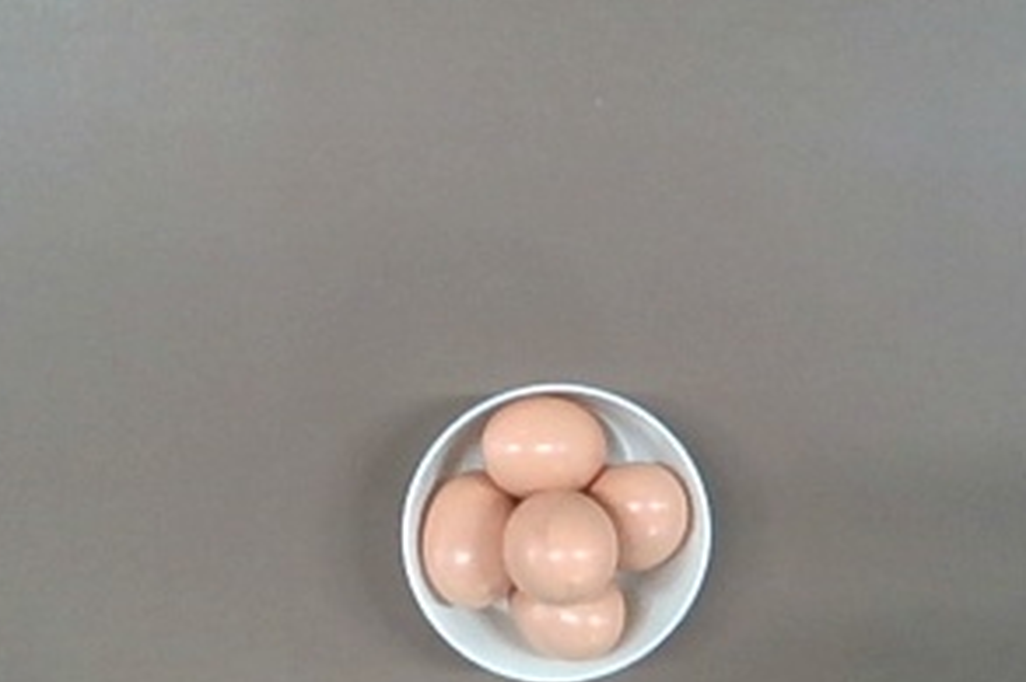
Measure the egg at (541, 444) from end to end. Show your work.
True size ≈ 4.6 cm
Endpoints: (485, 452), (603, 436)
Apparent size = √((603 − 485)² + (452 − 436)²) = 119 px
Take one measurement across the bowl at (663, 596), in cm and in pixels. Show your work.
True size ≈ 11.8 cm
Endpoints: (404, 535), (709, 535)
Apparent size = 709 − 404 = 305 px
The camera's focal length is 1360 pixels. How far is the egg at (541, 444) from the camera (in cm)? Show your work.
Distance = focal length × true size / apparent size = 1360 × 4.6 / 119 = 52.6 cm
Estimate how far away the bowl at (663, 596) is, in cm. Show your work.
Distance = focal length × true size / apparent size = 1360 × 11.8 / 305 = 52.6 cm
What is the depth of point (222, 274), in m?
0.55
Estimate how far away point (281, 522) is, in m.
0.57
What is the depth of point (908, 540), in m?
0.56
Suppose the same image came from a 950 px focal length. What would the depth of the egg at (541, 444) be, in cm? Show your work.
Distance = focal length × true size / apparent size = 950 × 4.6 / 119 = 36.7 cm
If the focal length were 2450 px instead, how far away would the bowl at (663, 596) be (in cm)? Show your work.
Distance = focal length × true size / apparent size = 2450 × 11.8 / 305 = 94.8 cm
